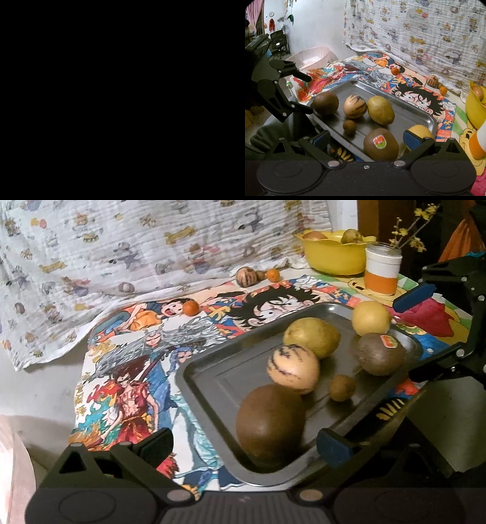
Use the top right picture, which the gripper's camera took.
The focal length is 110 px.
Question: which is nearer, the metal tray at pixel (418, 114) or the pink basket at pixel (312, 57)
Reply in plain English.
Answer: Closer: the metal tray

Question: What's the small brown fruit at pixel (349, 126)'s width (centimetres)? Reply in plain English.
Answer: Best guess: 2.8 centimeters.

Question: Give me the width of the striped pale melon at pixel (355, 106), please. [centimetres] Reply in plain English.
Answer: It's about 5.3 centimeters across.

